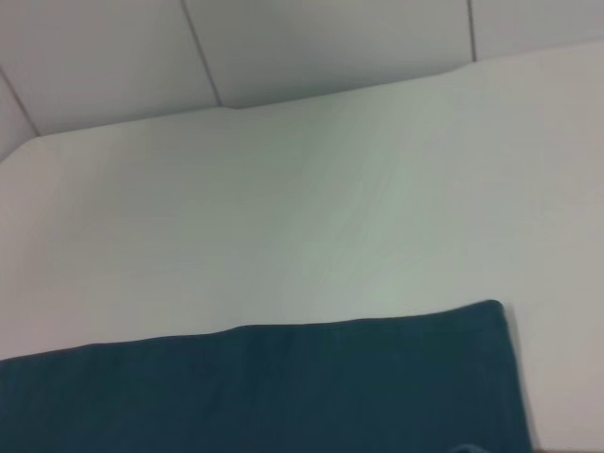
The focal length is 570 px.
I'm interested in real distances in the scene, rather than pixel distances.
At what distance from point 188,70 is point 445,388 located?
66.3 centimetres

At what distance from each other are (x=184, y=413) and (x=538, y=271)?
292 millimetres

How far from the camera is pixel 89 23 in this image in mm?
866

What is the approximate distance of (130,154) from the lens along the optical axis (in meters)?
0.86

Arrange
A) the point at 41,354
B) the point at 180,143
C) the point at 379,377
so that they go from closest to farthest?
the point at 379,377, the point at 41,354, the point at 180,143

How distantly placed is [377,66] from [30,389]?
58.3cm

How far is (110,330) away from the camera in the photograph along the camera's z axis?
0.53 meters

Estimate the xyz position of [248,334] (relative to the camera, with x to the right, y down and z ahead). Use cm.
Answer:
(-5.0, 8.9, 47.8)

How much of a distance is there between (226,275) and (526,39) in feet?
1.62

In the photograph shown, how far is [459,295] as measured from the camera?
450mm

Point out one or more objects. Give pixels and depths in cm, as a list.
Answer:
- blue shirt [264,387]: 42.7 cm

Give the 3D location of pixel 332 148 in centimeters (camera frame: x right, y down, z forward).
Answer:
(3.0, -9.7, 70.3)

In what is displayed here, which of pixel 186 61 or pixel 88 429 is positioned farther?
pixel 186 61

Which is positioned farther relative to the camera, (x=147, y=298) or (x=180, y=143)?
(x=180, y=143)

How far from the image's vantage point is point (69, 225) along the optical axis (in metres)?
0.73

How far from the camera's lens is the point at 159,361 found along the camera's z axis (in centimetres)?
48.2

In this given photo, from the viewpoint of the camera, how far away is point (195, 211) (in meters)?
0.67

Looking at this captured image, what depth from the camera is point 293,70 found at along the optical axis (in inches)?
32.92
